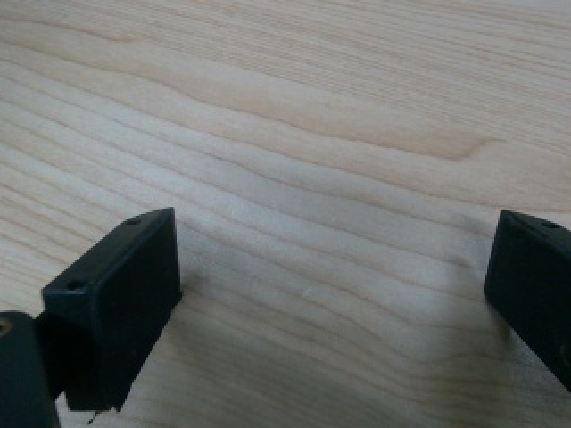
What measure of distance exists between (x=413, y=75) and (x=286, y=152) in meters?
0.056

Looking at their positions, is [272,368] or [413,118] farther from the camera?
[413,118]

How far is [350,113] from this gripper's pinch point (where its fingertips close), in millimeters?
45

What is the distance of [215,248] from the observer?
10.9 centimetres

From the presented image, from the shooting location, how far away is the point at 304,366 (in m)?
0.094

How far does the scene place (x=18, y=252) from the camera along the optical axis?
0.110 metres

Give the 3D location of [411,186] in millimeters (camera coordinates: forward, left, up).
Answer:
(116, -38, 8)

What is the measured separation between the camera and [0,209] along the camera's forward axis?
0.116 m

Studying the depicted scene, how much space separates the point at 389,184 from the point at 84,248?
90 mm

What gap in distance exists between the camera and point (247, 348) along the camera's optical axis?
0.316ft

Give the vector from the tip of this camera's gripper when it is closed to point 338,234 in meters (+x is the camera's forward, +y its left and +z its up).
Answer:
(-0.003, -0.004, 0.001)

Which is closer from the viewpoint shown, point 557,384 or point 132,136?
point 557,384

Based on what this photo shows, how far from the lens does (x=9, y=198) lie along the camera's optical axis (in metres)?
0.118

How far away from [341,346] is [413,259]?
0.102ft

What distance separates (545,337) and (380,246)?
0.044 meters

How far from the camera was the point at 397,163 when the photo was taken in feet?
0.394

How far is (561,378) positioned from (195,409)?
0.076 metres

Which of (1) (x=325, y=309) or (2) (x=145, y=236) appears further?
(1) (x=325, y=309)

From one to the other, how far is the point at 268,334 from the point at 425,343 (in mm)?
39

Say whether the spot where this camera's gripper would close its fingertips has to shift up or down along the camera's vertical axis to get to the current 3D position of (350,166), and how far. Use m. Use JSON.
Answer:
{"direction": "up", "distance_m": 0.021}

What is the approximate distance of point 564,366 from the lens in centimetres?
6.9

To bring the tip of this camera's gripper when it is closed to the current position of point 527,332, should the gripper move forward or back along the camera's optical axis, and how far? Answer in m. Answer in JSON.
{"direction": "back", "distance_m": 0.035}

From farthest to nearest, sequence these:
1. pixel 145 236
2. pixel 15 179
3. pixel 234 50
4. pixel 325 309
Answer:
pixel 234 50
pixel 15 179
pixel 325 309
pixel 145 236

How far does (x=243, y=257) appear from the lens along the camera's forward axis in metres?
0.107

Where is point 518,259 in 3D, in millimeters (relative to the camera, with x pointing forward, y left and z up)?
(80, -49, -10)

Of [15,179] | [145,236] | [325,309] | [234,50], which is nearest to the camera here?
[145,236]

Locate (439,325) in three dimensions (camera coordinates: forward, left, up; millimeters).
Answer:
(97, -39, -28)
